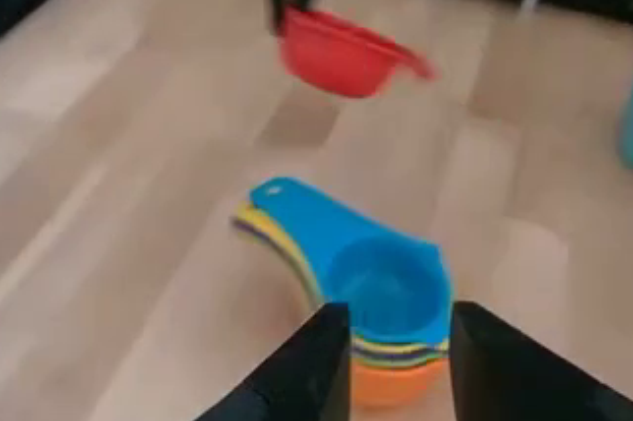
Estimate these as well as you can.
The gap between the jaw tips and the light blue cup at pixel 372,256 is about 23 centimeters.
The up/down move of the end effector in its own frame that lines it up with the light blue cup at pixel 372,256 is 8 centimeters down.
